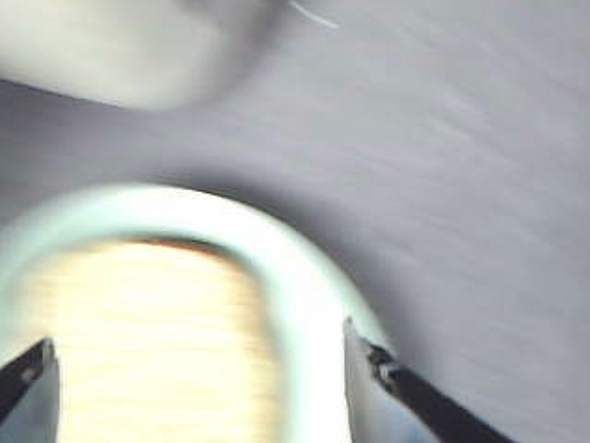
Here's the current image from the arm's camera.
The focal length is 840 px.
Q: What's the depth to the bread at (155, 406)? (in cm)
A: Estimated at 34.0 cm.
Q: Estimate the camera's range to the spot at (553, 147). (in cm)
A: The camera is 33.1 cm from the spot at (553, 147).
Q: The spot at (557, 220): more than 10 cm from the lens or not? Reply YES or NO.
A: YES
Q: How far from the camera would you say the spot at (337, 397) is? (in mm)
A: About 328 mm.
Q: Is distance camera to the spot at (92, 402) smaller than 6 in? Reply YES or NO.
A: NO
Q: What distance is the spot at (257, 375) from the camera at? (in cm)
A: 32.2 cm, roughly.
